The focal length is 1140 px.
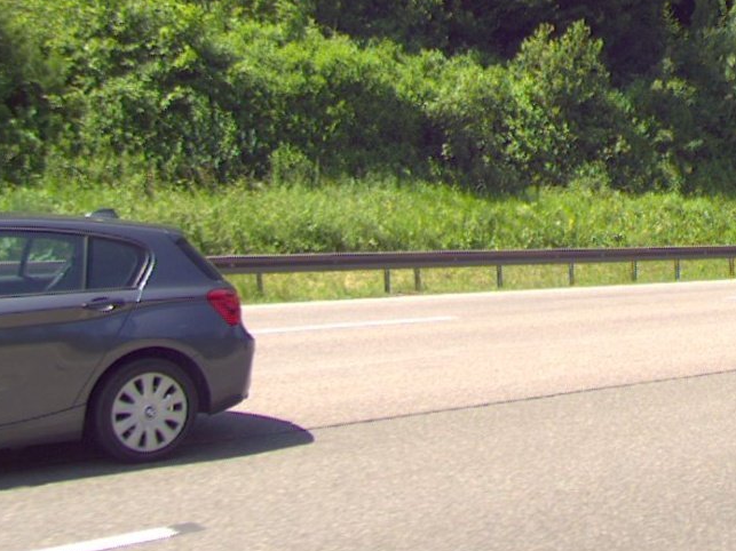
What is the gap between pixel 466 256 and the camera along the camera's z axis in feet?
71.9

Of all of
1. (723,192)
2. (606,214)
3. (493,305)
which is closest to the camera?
(493,305)

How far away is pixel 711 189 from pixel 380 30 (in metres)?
11.0

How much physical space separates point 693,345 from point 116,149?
50.4 feet

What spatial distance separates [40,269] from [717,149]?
101 feet

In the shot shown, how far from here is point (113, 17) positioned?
83.6 ft

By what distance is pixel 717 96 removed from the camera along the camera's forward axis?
35.7 m

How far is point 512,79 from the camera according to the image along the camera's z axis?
30.8 m

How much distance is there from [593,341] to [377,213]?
13.3 m

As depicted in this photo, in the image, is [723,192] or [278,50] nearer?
[278,50]

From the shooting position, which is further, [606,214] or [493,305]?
[606,214]

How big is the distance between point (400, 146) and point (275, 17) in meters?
4.76

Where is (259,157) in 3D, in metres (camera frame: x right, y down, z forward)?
(-2.39, -2.59, 26.07)

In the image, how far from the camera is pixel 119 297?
6782mm

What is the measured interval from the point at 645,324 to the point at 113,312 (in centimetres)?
922

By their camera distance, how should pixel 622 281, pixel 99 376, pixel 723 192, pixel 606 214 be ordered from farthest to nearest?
pixel 723 192, pixel 606 214, pixel 622 281, pixel 99 376

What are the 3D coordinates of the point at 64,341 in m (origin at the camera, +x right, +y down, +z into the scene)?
(-1.66, 0.34, 6.63)

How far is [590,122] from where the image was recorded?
3235 centimetres

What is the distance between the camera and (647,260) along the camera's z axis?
2857 cm

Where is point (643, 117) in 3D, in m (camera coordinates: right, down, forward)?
(8.32, -4.57, 33.24)

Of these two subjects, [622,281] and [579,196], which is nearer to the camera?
[622,281]

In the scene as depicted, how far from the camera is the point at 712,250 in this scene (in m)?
25.9

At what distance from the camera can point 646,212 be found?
100 ft
